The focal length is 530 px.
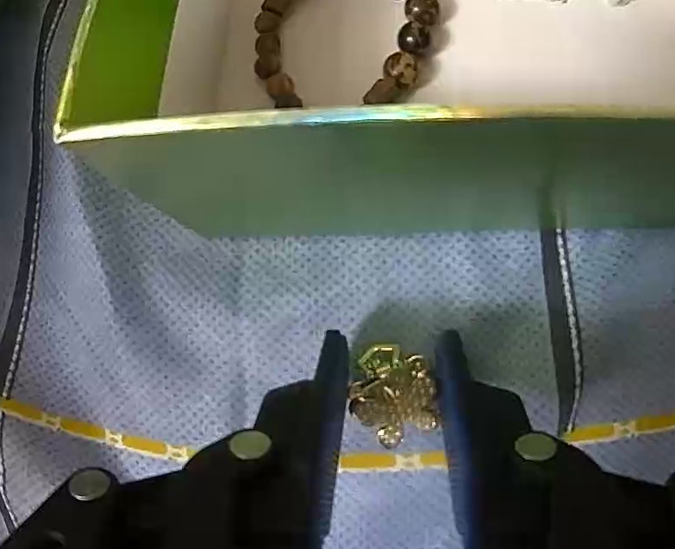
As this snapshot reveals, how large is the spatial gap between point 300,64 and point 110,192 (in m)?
0.069

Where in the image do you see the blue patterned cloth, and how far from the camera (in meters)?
[129,318], 0.142 meters

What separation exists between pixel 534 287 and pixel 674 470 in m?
0.068

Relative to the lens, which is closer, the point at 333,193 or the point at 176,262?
the point at 333,193

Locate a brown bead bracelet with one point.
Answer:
(353,26)

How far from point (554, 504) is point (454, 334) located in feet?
0.191

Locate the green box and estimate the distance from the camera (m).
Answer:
(510, 179), 0.094 m

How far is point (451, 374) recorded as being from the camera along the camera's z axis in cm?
10.5

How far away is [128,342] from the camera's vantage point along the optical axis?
141 millimetres

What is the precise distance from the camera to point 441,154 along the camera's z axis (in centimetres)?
8.3

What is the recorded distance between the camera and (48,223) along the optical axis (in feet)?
0.494

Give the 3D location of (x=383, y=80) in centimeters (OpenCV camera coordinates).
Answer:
(1.2, -5.4, 14.0)

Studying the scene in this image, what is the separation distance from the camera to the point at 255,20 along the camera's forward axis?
14.9 centimetres

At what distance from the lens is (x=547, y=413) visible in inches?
4.98

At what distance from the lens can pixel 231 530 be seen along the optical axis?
67mm

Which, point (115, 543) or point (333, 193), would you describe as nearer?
point (115, 543)

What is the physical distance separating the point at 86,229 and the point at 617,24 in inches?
7.06

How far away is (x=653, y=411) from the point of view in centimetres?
12.2

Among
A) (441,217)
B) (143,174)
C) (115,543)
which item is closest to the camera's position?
(115,543)

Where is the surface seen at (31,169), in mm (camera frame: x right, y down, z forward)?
(-104, -32, 154)
